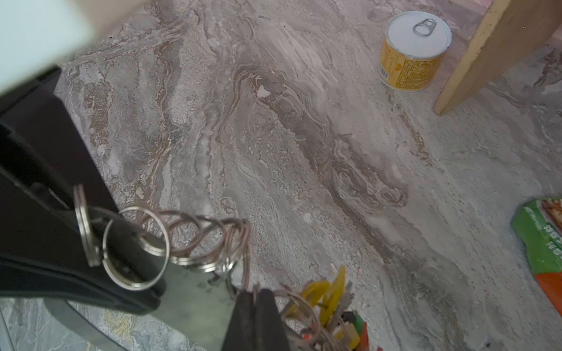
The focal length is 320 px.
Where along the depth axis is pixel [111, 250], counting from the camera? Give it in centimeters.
11 cm from the camera.

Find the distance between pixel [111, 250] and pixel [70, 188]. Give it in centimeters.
2 cm or so.

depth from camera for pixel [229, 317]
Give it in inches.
Close to 5 in.

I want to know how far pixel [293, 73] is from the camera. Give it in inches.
Pixel [293, 73] sits about 18 in away.

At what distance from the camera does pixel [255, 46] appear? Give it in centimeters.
It's 47 cm away.

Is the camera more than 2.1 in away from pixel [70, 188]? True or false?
true

